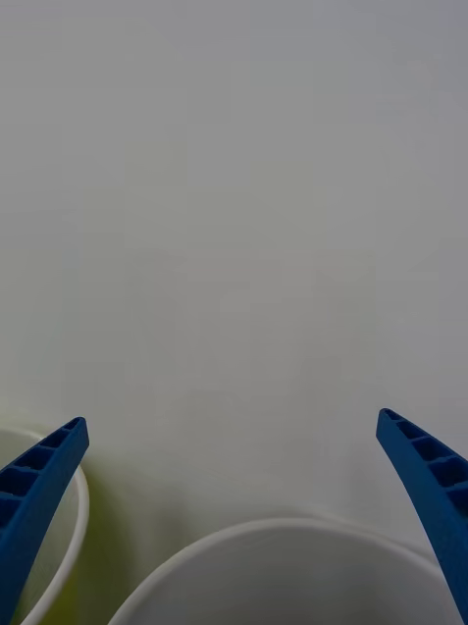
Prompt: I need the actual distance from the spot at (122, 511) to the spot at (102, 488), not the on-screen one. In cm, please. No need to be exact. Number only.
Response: 2

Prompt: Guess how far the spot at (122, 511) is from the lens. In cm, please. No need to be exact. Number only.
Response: 27

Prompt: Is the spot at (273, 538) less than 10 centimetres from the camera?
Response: nope

